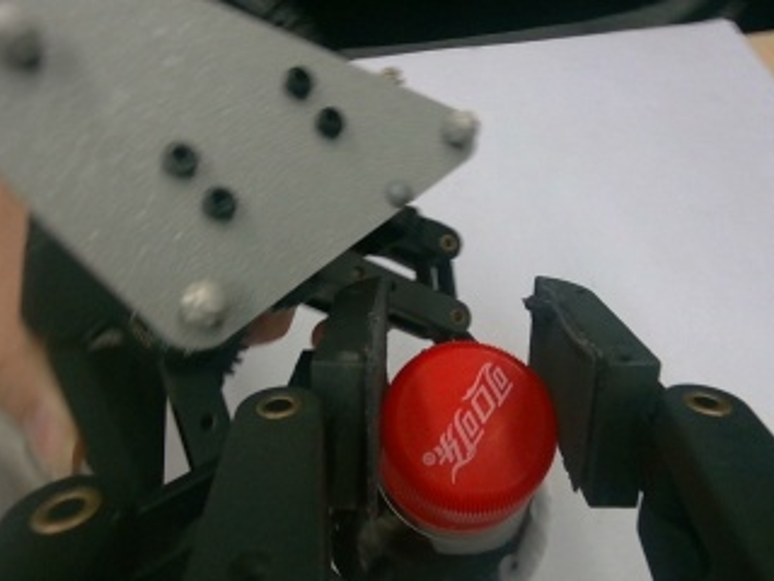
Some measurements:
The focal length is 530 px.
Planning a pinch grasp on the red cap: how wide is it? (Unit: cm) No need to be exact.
3 cm or so.
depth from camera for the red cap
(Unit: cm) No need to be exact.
The camera is 8 cm from the red cap.
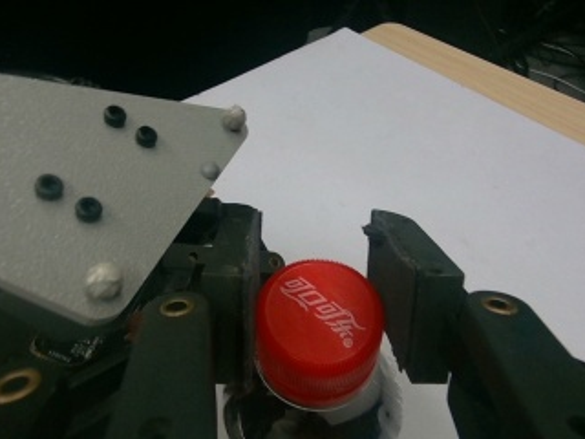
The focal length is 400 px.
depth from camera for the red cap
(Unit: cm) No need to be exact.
The camera is 9 cm from the red cap.
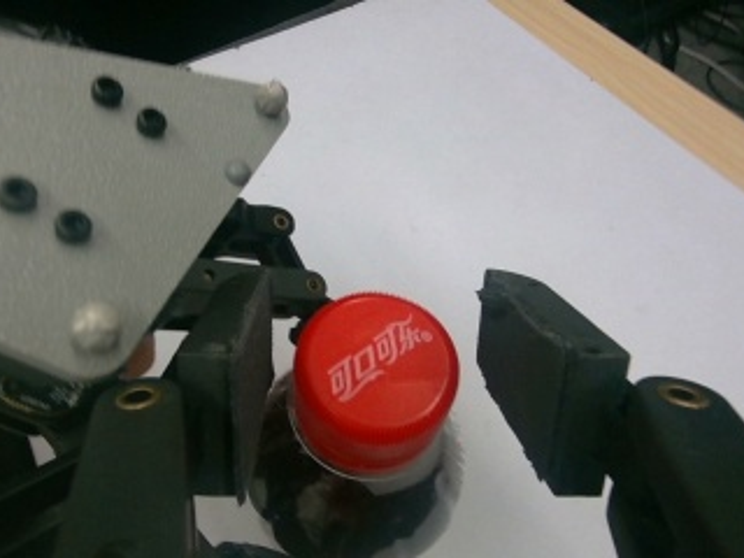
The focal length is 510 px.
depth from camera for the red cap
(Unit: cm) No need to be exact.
The camera is 8 cm from the red cap.
